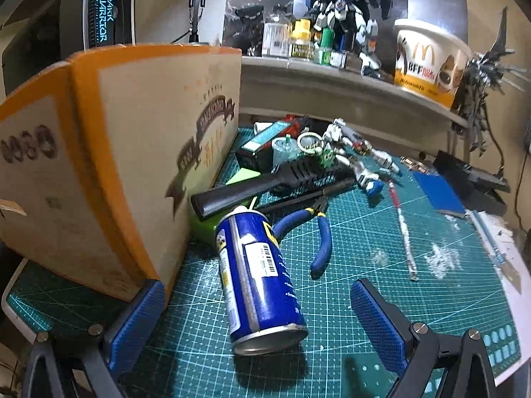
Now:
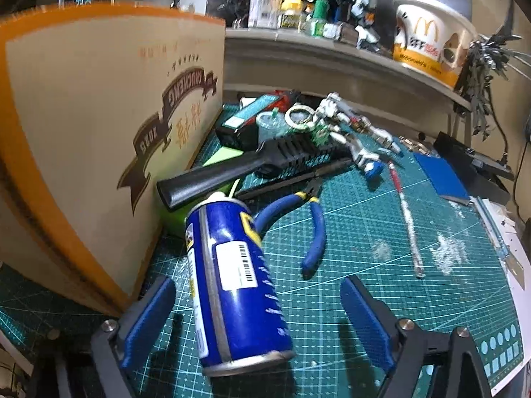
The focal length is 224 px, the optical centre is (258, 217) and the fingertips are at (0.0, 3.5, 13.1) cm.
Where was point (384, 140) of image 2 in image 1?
[384, 161]
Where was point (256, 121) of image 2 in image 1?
[271, 146]
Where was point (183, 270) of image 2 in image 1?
[211, 270]
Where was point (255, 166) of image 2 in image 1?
[273, 184]
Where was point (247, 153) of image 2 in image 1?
[264, 174]
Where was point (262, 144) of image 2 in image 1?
[277, 166]
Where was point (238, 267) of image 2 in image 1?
[263, 262]
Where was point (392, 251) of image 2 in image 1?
[389, 258]
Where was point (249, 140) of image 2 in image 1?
[265, 162]
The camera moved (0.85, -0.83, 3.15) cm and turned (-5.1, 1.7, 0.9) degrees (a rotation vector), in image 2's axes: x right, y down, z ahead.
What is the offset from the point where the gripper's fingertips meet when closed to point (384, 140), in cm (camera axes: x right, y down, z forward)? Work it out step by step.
In image 1: (384, 161)
Lens distortion: too large to triangulate
Depth ≈ 25.6 cm
Right of the camera ≈ 17.1 cm
Down from the camera ≈ -10.5 cm
From the fingertips = (right, down, depth) − fingertips = (17.1, -10.5, 25.6) − (0.0, 3.5, 13.1) = (17.1, -14.0, 12.5) cm
If I closed now, would that point be between the fingertips? no
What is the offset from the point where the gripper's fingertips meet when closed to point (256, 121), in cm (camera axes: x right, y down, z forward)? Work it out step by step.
In image 1: (271, 146)
Lens distortion: small
With the camera's turn undone = (271, 146) rotated by (5.1, -1.7, -0.9) degrees = (263, 123)
Disparity in x = 263 − 256 = 7 px, too small to triangulate
Depth ≈ 21.4 cm
Right of the camera ≈ -0.2 cm
Down from the camera ≈ -9.8 cm
From the fingertips = (right, down, depth) − fingertips = (-0.2, -9.8, 21.4) − (0.0, 3.5, 13.1) = (-0.2, -13.3, 8.3) cm
If I closed now, would that point be between the fingertips? no
